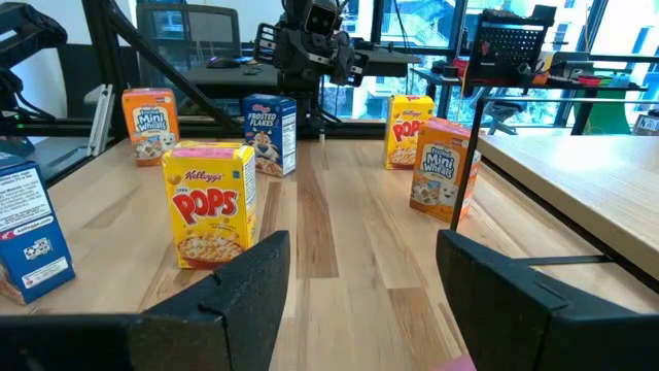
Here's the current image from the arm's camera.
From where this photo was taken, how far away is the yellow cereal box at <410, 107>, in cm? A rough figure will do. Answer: Approximately 55 centimetres.
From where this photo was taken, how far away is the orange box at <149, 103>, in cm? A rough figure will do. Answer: Approximately 53 centimetres.
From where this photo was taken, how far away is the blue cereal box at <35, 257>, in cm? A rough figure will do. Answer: Approximately 29 centimetres.
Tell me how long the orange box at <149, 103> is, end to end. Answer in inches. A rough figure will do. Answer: 5 inches or so.
